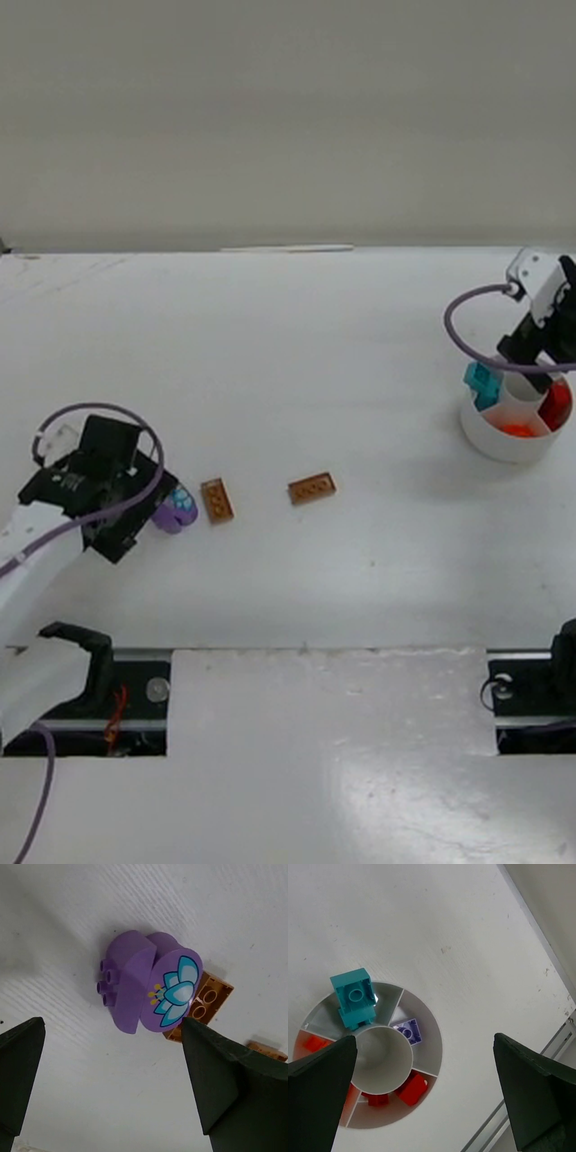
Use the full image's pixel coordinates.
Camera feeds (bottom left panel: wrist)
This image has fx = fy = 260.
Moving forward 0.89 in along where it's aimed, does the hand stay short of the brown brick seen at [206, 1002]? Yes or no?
Yes

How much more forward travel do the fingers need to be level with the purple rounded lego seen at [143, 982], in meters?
0.026 m

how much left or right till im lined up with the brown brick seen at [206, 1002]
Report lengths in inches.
Right by 3.0 in

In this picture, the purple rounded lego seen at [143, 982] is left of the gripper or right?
Right

